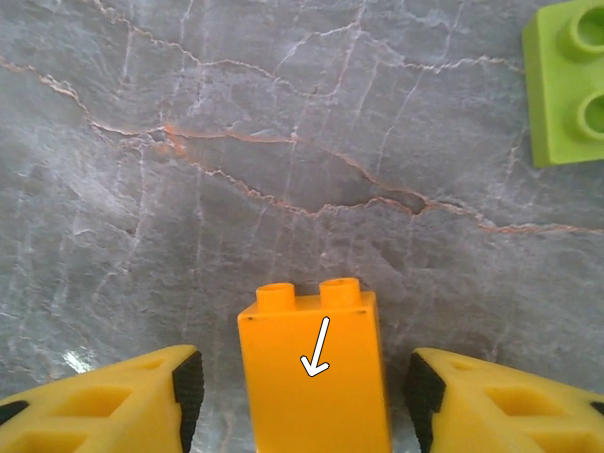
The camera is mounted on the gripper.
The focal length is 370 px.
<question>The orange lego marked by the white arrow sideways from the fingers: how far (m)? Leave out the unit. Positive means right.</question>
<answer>+0.001</answer>
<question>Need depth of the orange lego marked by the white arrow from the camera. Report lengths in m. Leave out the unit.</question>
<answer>0.082</answer>
